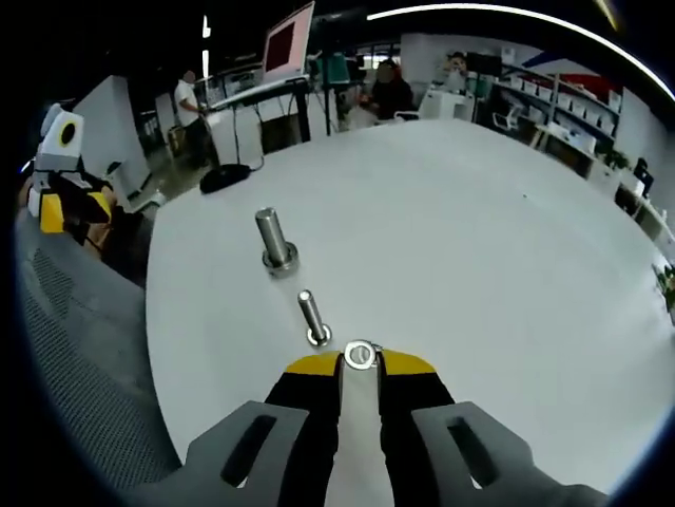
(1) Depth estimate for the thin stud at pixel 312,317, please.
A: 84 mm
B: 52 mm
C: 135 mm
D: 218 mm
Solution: C
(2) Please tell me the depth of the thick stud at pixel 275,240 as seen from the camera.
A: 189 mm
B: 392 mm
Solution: A
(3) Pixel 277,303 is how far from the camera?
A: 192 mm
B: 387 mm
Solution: A
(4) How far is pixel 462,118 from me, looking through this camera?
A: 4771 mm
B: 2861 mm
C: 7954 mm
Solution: B
